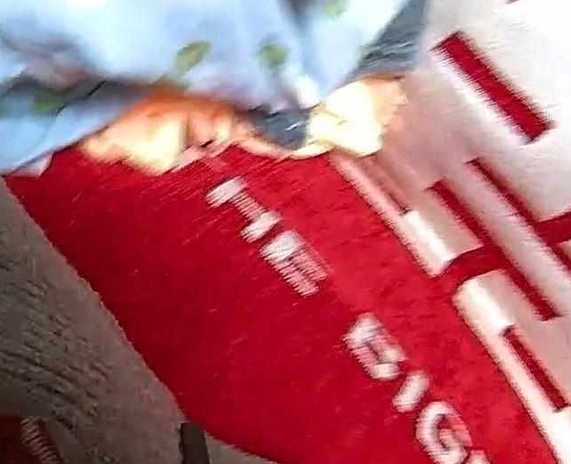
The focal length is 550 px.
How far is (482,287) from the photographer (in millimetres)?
360

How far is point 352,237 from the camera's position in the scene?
0.978 feet

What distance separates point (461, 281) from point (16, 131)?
0.29 meters

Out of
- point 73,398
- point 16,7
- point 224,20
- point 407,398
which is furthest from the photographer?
point 407,398

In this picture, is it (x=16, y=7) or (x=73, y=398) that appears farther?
(x=16, y=7)

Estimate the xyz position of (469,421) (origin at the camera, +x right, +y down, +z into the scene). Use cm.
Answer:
(10.0, 9.4, 26.5)

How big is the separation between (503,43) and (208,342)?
0.24 metres

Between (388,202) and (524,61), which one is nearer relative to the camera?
(524,61)

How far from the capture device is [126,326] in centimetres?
17.7

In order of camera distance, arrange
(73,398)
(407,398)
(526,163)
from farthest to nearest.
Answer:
(526,163) → (407,398) → (73,398)

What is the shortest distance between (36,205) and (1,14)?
7.3 centimetres

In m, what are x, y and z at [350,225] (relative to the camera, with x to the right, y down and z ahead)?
(0.036, -0.004, 0.304)

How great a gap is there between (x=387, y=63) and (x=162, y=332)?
0.673ft

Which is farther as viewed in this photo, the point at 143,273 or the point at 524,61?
the point at 524,61

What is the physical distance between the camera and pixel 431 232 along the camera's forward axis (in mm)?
365

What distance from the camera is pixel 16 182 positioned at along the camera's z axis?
183 millimetres

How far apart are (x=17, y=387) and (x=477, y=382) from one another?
0.28 m

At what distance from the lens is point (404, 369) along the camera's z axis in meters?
0.25

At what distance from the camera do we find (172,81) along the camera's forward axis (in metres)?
0.17

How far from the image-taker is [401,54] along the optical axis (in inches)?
11.89

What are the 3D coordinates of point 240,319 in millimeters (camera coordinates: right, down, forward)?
(-17, 33, 208)

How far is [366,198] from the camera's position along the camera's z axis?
33.9 cm

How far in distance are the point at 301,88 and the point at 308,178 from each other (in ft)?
0.24
